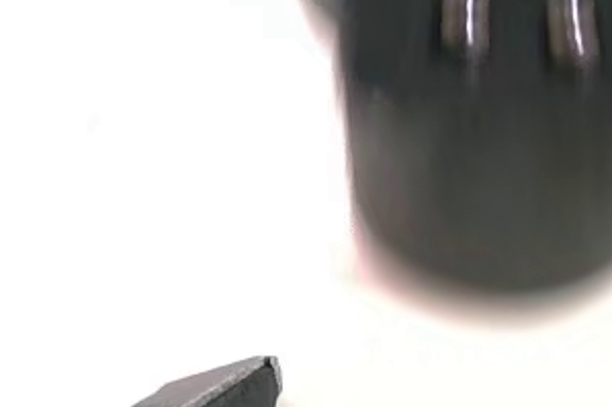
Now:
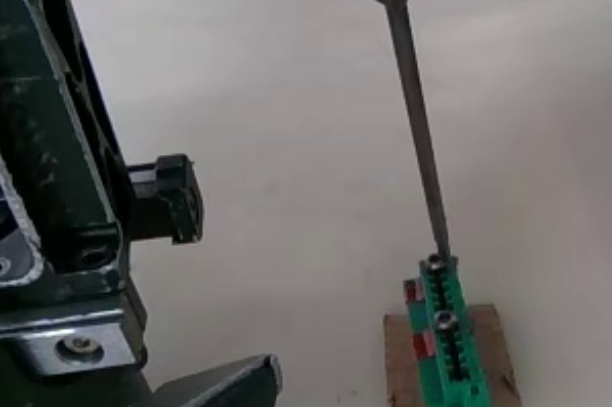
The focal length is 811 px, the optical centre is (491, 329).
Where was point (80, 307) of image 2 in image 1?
out of view
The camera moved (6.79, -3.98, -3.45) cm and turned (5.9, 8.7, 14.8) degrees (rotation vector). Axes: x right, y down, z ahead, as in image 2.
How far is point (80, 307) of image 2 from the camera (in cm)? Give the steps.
Same point in image 1: out of view, so can't triangulate
Depth by eye ≈ 11.2 cm
